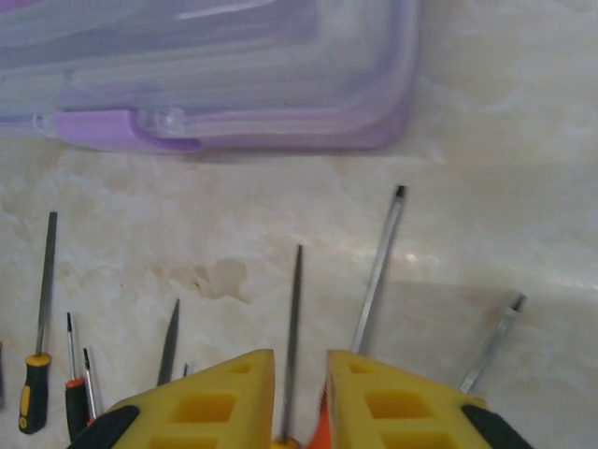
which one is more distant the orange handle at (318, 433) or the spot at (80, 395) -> The spot at (80, 395).
